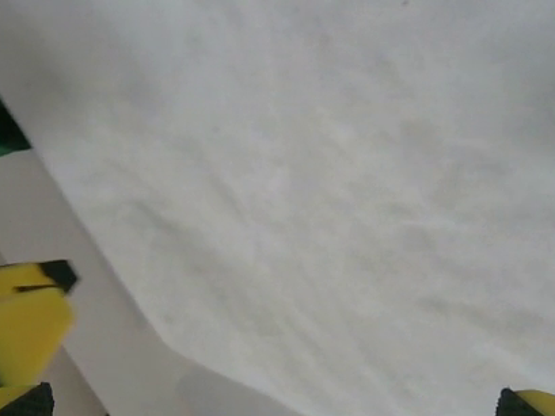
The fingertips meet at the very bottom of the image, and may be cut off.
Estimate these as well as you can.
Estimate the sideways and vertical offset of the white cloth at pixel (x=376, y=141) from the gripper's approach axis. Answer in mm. To center the white cloth at pixel (x=376, y=141) on the tool axis, the gripper moves 31 millimeters to the right and 21 millimeters up.
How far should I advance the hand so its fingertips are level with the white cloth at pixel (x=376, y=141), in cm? The white cloth at pixel (x=376, y=141) is 9.0 centimeters ahead.
